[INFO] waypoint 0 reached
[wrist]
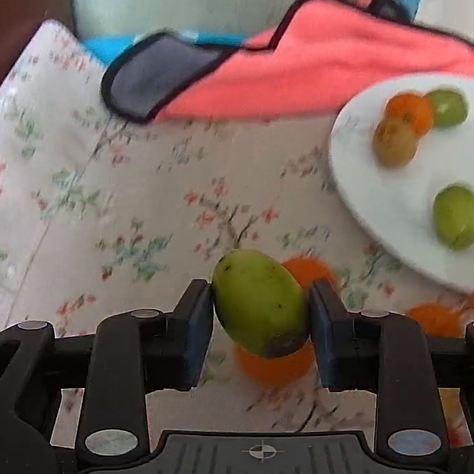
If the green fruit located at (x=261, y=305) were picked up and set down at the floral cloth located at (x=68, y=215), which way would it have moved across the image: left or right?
left

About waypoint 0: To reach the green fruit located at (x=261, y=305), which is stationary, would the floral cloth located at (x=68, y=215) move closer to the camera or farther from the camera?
closer

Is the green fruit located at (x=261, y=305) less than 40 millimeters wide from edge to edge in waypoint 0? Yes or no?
yes

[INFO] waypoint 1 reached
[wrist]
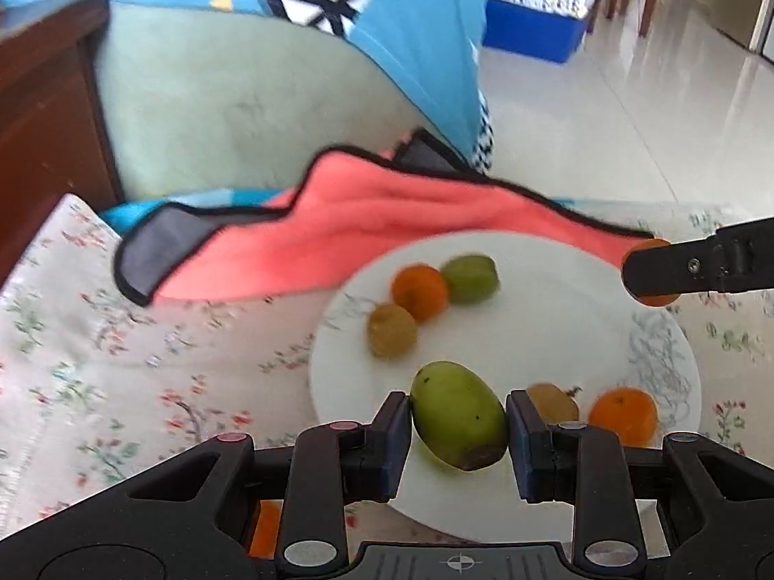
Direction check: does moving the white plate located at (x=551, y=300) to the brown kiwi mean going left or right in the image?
left

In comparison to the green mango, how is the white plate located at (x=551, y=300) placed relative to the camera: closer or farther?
farther

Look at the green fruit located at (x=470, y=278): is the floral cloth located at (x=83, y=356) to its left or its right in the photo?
left

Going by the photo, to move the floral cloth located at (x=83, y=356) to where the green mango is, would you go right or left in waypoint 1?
right

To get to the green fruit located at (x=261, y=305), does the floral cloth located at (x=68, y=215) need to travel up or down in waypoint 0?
down

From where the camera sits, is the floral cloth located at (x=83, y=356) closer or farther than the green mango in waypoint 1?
farther

